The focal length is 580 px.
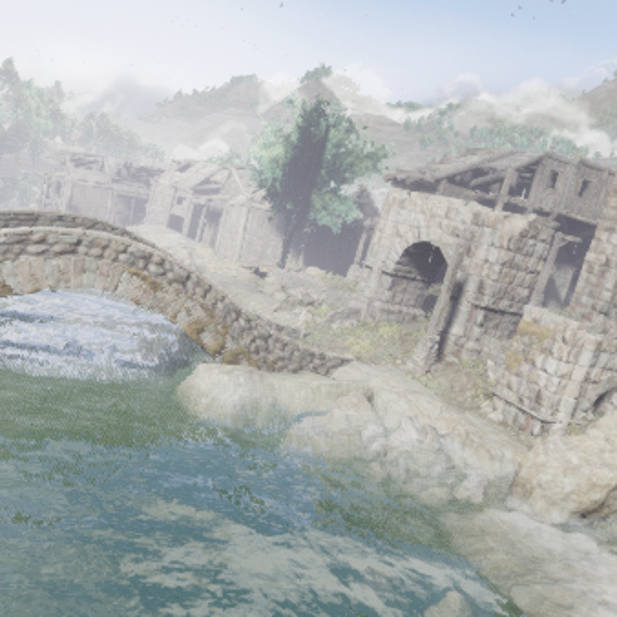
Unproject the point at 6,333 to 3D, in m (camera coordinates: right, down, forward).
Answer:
(-11.76, 1.00, 21.87)

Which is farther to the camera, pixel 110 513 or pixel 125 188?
pixel 125 188

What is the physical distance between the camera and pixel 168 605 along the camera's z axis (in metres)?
9.72

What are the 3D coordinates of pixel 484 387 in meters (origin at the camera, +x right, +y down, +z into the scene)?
(6.17, 2.89, 21.07)

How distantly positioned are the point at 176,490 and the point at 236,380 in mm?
5210

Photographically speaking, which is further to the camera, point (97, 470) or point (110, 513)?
point (97, 470)

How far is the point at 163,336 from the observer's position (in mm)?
23585

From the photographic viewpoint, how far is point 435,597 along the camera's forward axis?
10282mm

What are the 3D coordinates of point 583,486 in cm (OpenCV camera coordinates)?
(634, 419, 1382)

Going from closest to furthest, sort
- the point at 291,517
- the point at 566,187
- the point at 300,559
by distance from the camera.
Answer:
the point at 300,559 → the point at 291,517 → the point at 566,187

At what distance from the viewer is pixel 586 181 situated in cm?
3507

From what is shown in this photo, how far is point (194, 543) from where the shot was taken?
1161 centimetres

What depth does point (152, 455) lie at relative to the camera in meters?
14.8

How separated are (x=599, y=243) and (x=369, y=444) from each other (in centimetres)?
1031

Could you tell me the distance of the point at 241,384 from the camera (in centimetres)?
1830

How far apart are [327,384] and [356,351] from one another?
17.6 ft

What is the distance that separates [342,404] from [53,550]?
32.9 ft

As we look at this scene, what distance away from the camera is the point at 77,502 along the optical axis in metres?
12.0

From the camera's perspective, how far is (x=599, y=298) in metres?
19.8

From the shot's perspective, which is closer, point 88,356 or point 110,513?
point 110,513

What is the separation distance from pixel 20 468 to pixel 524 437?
564 inches

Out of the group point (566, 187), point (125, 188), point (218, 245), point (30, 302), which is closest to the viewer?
point (30, 302)

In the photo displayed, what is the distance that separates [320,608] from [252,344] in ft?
35.6
